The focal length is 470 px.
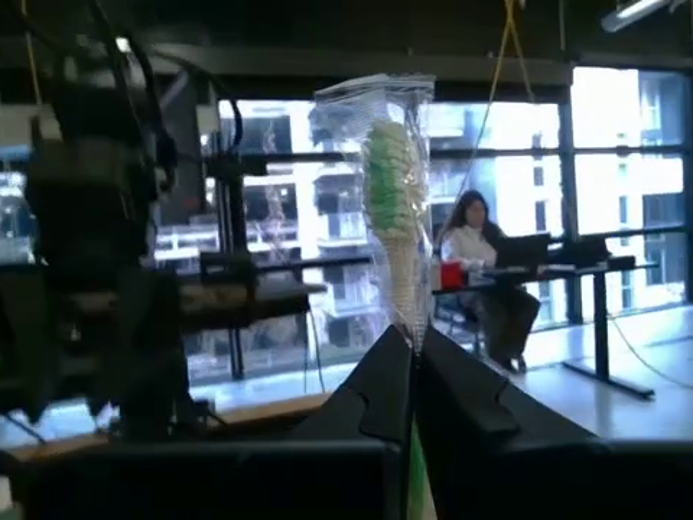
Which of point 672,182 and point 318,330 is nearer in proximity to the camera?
point 318,330

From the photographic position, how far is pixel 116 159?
0.289m

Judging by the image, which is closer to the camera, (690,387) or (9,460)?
(9,460)

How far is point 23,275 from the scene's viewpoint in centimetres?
26.5

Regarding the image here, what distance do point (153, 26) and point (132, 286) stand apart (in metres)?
3.417

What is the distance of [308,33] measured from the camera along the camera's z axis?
3344 millimetres

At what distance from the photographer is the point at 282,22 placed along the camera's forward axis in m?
3.297

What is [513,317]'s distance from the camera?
109.31 inches

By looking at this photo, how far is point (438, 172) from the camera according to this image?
372.5 centimetres

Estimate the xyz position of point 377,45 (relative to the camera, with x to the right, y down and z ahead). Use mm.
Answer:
(237, -1604, 3463)

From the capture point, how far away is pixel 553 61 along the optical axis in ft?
12.528

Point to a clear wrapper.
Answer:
(391, 217)

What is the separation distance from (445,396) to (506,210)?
401.5cm

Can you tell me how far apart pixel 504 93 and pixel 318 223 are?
1880mm

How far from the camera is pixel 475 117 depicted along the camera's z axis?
3.740 meters

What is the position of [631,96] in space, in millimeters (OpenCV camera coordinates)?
(2585, -1486, 4051)

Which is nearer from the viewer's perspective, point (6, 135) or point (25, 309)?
point (25, 309)

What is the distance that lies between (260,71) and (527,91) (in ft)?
7.155
